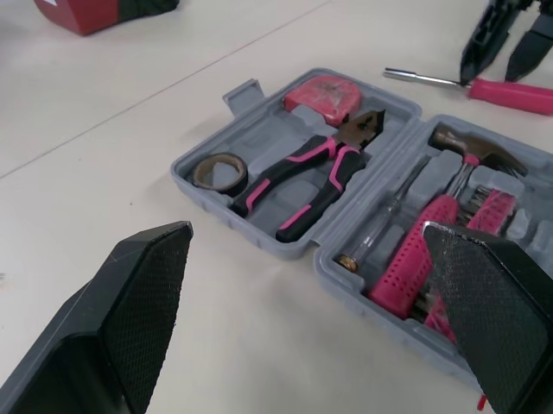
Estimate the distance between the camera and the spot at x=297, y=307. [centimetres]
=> 19.9 centimetres.
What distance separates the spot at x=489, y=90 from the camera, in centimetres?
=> 33.5 centimetres.
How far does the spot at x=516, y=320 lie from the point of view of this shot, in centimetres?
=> 6.5 centimetres.
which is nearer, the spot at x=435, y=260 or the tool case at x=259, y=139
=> The spot at x=435, y=260.
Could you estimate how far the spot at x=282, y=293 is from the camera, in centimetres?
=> 20.4 centimetres.
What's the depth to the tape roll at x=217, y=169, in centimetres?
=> 26.4 centimetres.
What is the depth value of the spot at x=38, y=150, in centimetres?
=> 29.0 centimetres.
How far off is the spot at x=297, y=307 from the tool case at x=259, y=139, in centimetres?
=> 15.0 centimetres.
